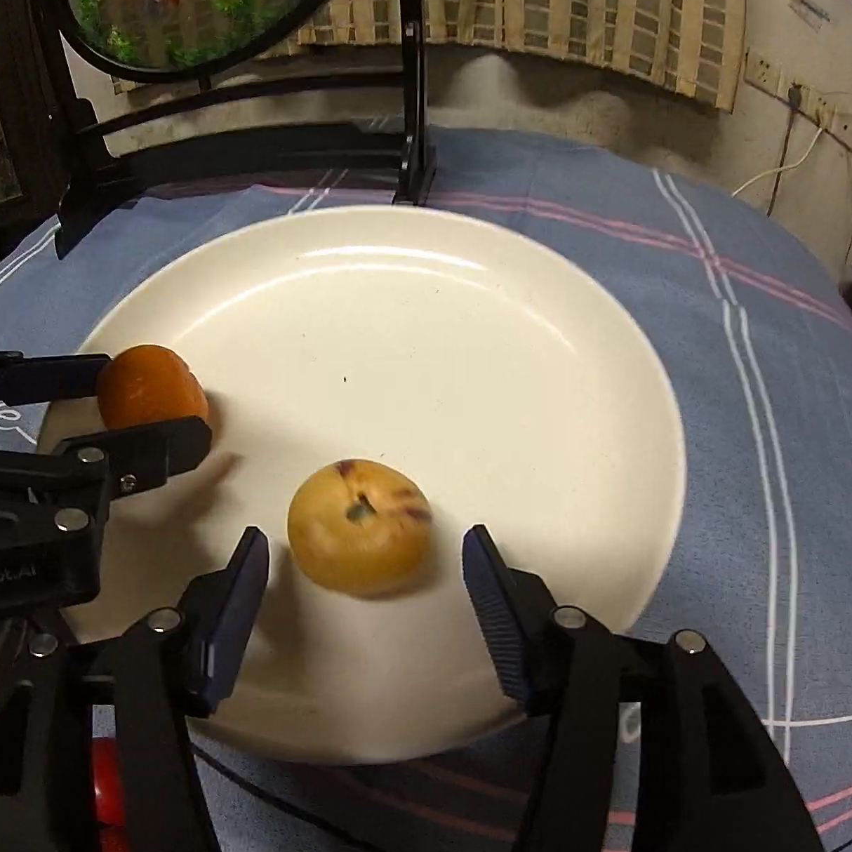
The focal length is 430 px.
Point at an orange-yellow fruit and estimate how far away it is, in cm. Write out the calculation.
Location: (359, 523)
Endpoints: (287, 517), (429, 537)
Span in pixels = √((429 - 287)² + (537 - 517)²) = 143 px
True span ≈ 4.0 cm
Depth = focal length × true span / span in pixels = 430 × 4.0 / 143 = 12.0 cm
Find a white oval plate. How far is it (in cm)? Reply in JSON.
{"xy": [437, 346], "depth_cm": 19.1}
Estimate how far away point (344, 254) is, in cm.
22.3
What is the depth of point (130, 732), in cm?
4.4
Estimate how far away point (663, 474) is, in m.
0.117
